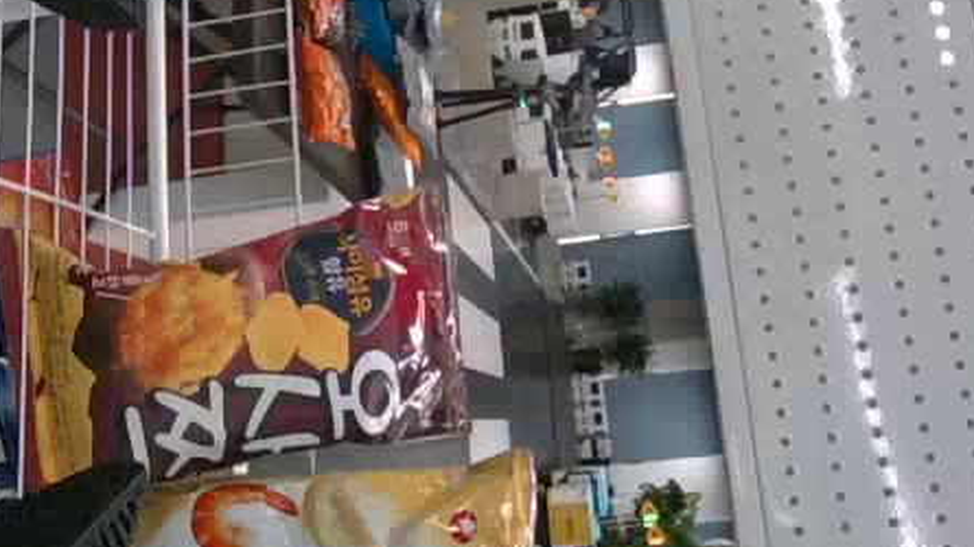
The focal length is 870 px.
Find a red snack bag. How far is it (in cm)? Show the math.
Location: (309, 335)
Edges: (89, 368), (456, 309)
Size in pixels = √((456 - 89)² + (368 - 309)²) = 372 px
True size ≈ 21.3 cm
Distance from the camera = focal length · true size / size in pixels = 870 · 21.3 / 372 = 49.8 cm
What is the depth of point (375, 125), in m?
1.709
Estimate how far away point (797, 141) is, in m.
0.498
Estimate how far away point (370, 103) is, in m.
1.702
